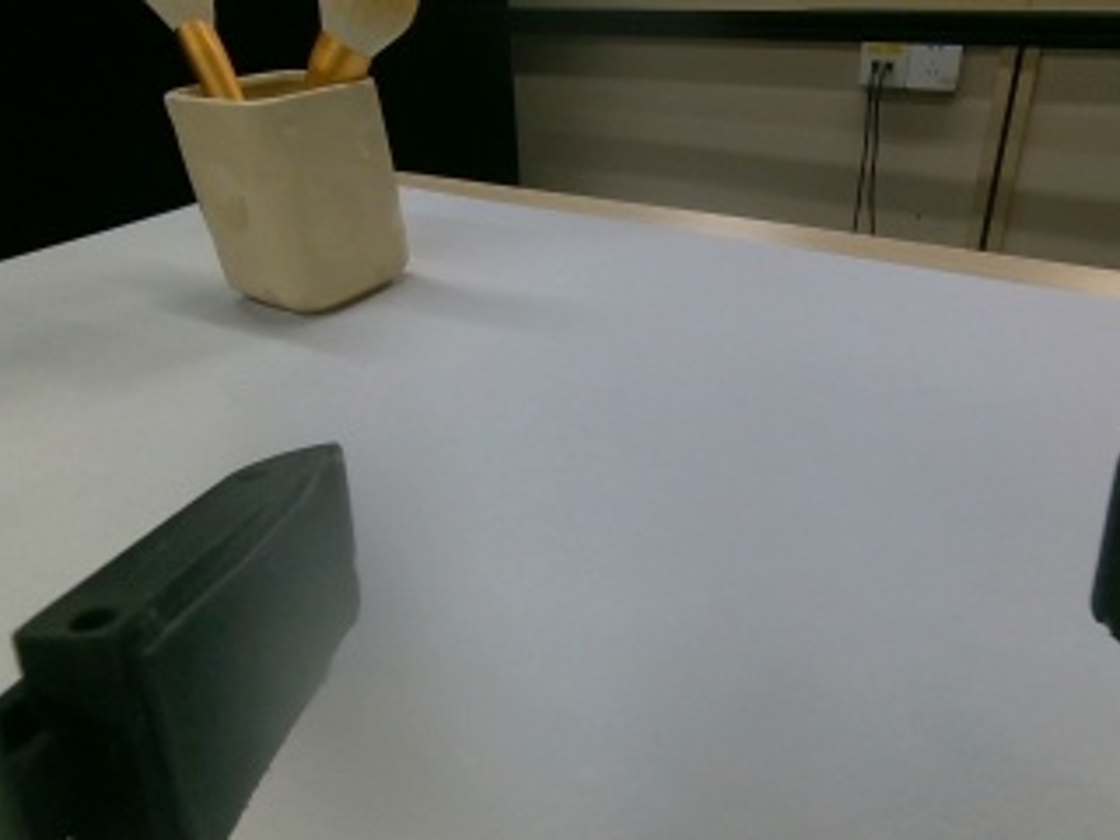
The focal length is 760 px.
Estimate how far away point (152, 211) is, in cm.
88.5
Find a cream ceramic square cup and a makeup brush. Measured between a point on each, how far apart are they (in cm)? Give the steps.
Cream ceramic square cup: pixel (285, 152), depth ≈ 35.8 cm
Makeup brush: pixel (348, 40), depth ≈ 36.7 cm
Difference in the image plane ≈ 6.3 cm
Depth difference = 36.7 − 35.8 = 0.9 cm
Distance = √(difference in the image plane² + depth difference²) = √(6.3² + 0.9²) = 6.4 cm
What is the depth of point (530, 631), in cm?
21.3
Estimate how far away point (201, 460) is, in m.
0.29
